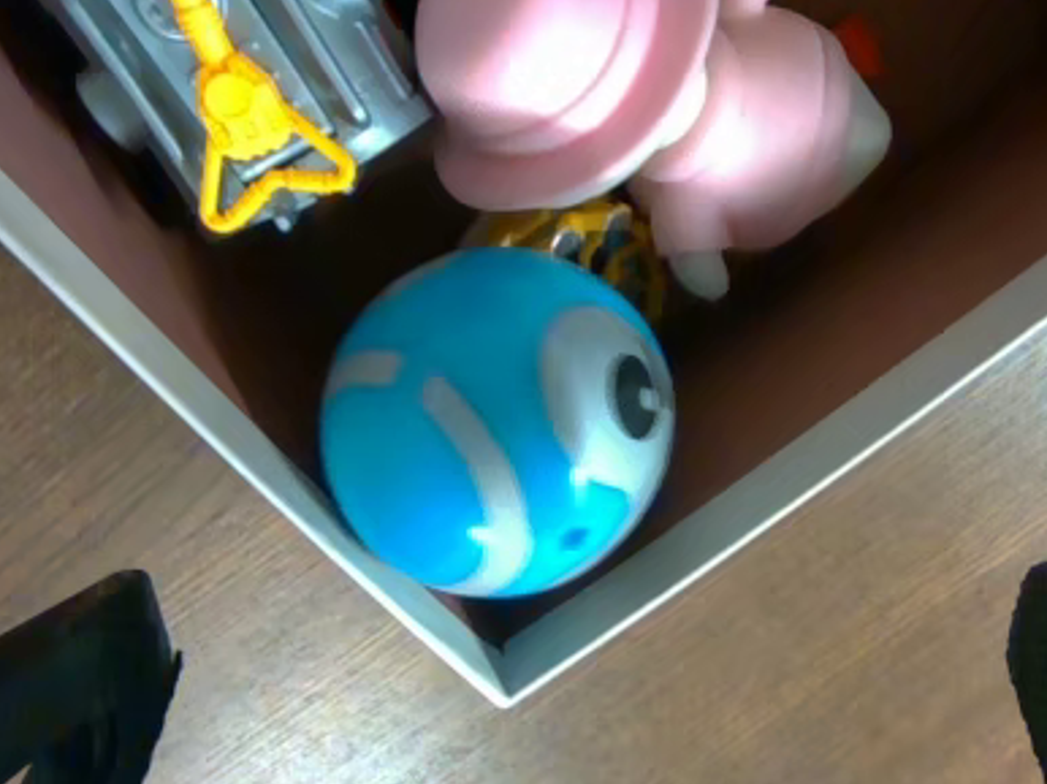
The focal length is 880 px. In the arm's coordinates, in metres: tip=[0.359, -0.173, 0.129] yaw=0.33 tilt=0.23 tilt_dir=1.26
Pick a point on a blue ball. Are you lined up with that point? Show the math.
Blue ball: pixel (497, 421)
Where the gripper would land: (559, 461)
Offset right in the picture ≈ -0.008 m
Offset up in the picture ≈ 0.006 m
Picture right, in the arm's axes = (cos(yaw), sin(yaw)) = (cos(0.33), sin(0.33)) = (0.946, 0.324)
Picture up, in the arm's axes = (-sin(yaw), cos(yaw)) = (-0.324, 0.946)
Move = offset right × picture right + offset up × picture up = -0.008 × (0.946, 0.324) + 0.006 × (-0.324, 0.946) = (-0.010, 0.003) m
Goal = tip + move = (0.359, -0.173) + (-0.010, 0.003) = (0.349, -0.170) m
Distance to move = √((-0.010)² + 0.003²) = 0.010 m
Lined up (within 0.02 m)? 0.010 < 0.02, so yes
